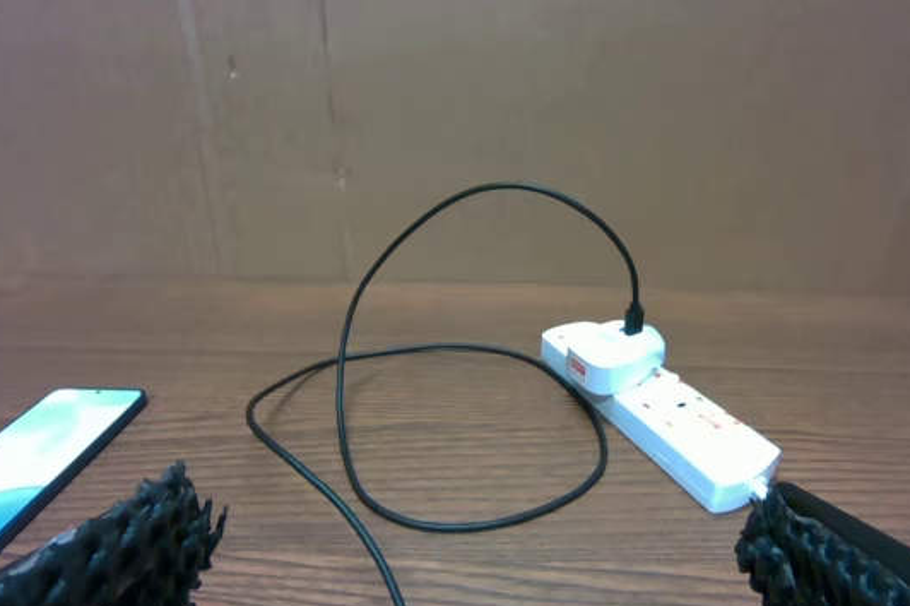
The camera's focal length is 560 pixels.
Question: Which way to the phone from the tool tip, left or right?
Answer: To center on the phone, the arm must translate left.

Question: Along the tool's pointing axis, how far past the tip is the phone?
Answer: Along where the gripper points, the separation between its tips and the phone is 19.4 cm.

